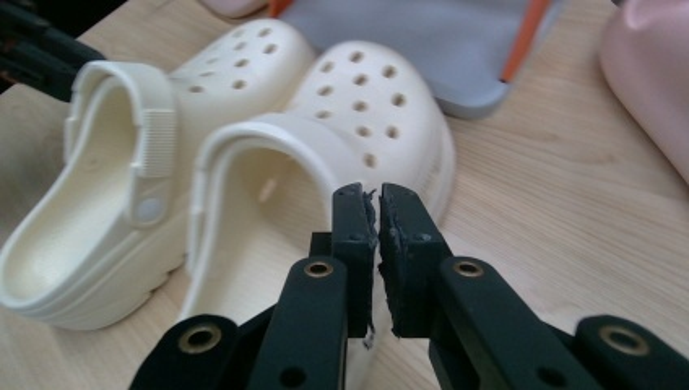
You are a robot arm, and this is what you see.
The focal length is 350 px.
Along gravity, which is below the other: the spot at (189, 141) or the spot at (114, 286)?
spot at (114, 286)

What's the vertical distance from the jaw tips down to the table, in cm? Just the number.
10.5

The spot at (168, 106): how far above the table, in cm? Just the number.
9.1

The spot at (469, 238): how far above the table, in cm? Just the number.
0.0

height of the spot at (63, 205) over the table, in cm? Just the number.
4.7

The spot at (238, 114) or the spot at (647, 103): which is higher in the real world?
spot at (238, 114)

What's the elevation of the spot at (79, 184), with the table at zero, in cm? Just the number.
4.9

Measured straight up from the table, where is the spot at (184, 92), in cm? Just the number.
8.3

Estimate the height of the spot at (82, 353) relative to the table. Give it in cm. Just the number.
0.0

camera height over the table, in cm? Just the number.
20.5

